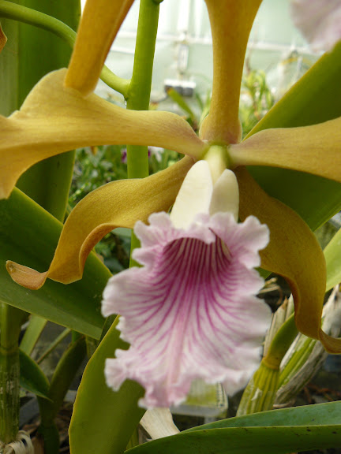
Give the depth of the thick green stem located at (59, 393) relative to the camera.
0.375 m or so.
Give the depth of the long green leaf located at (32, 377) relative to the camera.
0.376 m or so.
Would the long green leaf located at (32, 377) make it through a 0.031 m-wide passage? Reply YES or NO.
YES.
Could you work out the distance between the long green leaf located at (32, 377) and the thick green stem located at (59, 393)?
It's about 0.018 m.
